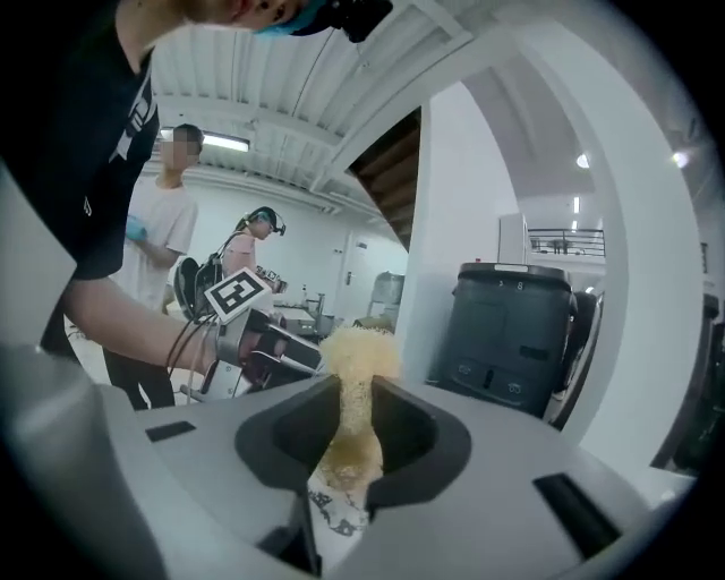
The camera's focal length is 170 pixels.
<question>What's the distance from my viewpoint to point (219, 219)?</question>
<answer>234.5 cm</answer>
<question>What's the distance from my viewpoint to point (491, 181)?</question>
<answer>133.8 cm</answer>
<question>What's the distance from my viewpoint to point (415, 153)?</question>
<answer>148.9 cm</answer>
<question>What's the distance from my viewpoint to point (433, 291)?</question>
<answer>92.9 cm</answer>
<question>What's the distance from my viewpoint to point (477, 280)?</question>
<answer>67.7 cm</answer>
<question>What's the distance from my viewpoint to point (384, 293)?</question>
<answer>224.9 cm</answer>
